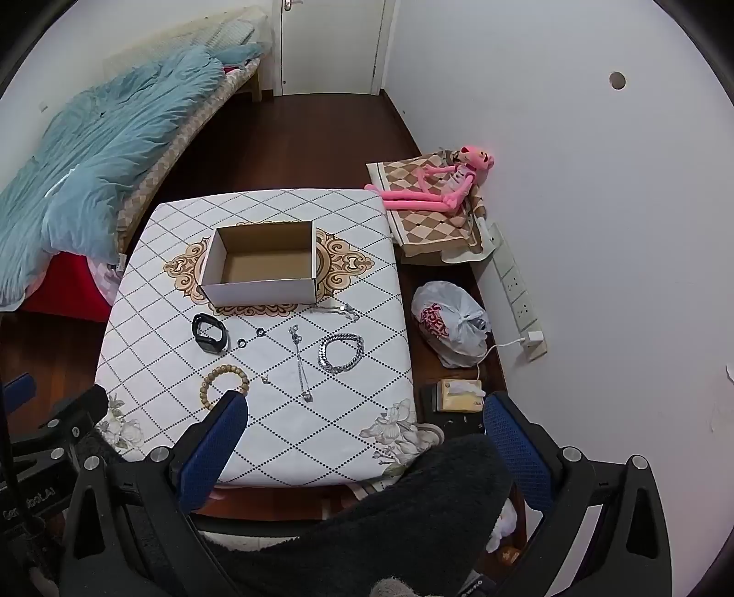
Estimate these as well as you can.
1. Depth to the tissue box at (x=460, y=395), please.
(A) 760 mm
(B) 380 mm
(A)
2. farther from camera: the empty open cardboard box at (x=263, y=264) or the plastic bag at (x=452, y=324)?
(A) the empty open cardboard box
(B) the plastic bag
(B)
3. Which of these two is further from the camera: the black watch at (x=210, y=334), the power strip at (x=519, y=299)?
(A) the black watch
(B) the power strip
(B)
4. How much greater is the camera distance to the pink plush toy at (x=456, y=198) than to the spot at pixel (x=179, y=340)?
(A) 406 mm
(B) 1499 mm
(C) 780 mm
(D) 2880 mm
(A)
